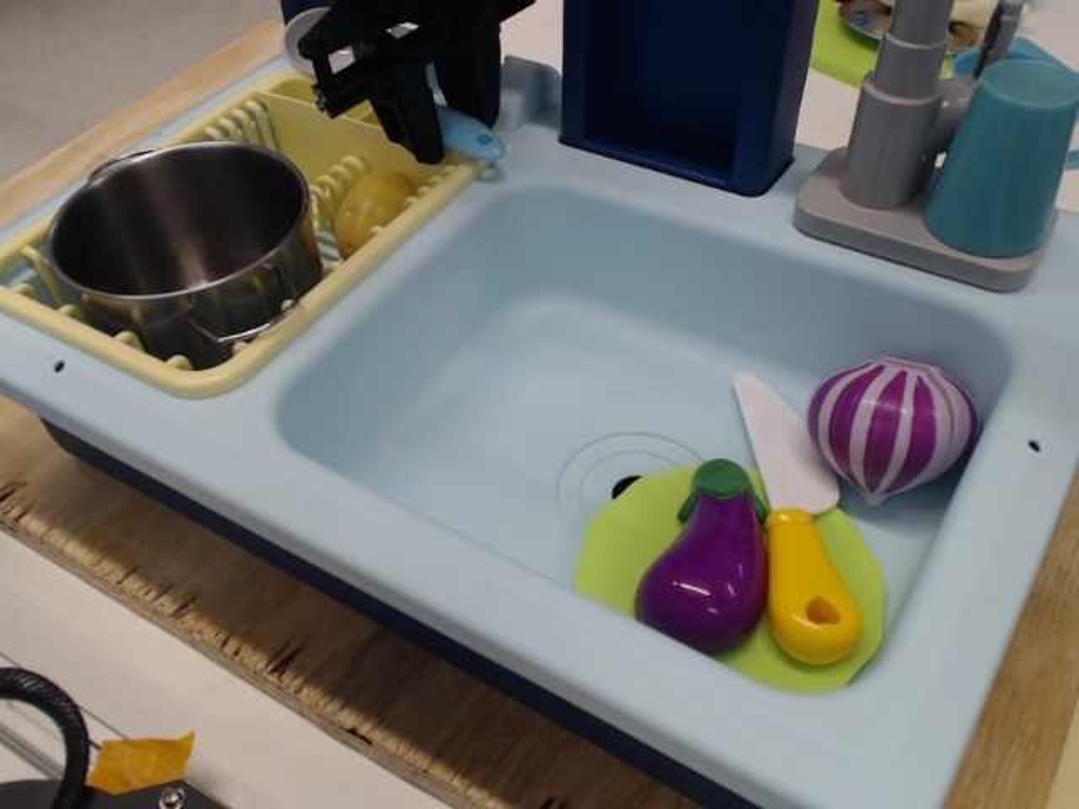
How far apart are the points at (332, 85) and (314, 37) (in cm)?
1.8
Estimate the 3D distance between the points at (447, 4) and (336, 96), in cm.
5.3
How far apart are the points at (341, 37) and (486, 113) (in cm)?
7.9
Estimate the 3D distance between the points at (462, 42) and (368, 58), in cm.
4.2
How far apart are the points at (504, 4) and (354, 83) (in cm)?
7.4
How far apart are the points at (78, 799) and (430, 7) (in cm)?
28.0
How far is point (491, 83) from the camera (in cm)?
41.4
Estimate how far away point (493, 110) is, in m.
0.425
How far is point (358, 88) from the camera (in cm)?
38.1
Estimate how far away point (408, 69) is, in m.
0.380
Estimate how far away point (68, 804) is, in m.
0.254
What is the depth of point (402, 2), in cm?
36.8
